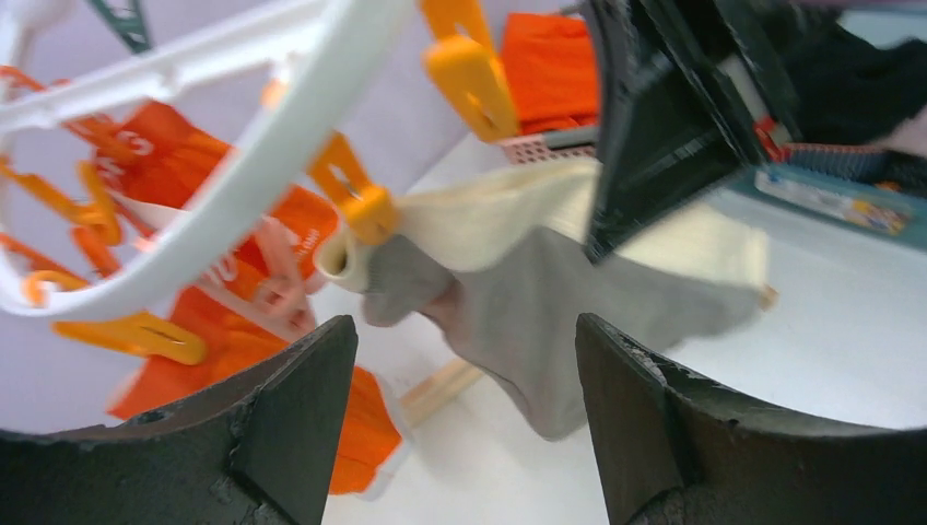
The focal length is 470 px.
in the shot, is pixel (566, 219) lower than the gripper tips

No.

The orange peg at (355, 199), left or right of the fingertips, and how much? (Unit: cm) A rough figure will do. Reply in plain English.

With respect to the gripper tips, the lateral displacement of the orange peg at (355, 199) is 4 cm to the left.

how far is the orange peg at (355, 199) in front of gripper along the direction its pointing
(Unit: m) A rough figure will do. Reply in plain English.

Projected onto the approach axis, the distance from the fingertips to the orange peg at (355, 199) comes to 0.04 m.

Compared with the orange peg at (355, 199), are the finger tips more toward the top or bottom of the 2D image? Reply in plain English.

The finger tips are closer to the bottom edge than the orange peg at (355, 199).

